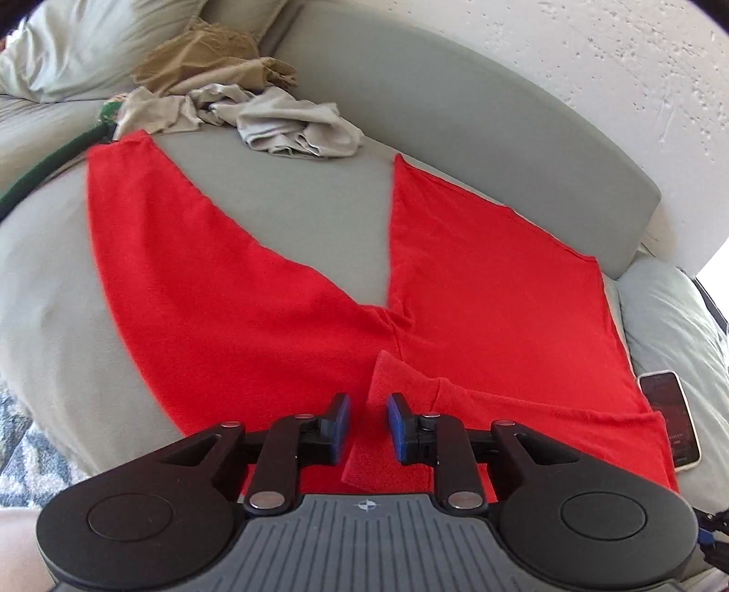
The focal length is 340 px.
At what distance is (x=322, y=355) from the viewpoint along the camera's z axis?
18.8cm

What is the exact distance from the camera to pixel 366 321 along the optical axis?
213 millimetres

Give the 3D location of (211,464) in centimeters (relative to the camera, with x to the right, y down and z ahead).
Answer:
(-3.8, 3.4, 6.9)

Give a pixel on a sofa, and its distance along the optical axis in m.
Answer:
(291, 196), 0.326 m

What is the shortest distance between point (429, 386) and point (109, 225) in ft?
0.857

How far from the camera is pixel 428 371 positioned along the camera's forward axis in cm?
22.4

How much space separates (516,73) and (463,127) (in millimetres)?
185

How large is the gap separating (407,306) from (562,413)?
162 mm

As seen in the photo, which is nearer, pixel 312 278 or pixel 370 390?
pixel 370 390

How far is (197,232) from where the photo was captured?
0.227 m

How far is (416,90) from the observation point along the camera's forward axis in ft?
1.714

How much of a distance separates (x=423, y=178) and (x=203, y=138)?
1.036ft

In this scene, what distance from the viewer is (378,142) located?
0.530 m

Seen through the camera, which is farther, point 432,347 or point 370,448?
point 432,347

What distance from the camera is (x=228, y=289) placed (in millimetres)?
202

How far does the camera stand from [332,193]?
0.358m

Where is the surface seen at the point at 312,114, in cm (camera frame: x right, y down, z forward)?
(-7.7, -27.7, 39.2)

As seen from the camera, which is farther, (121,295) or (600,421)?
(600,421)
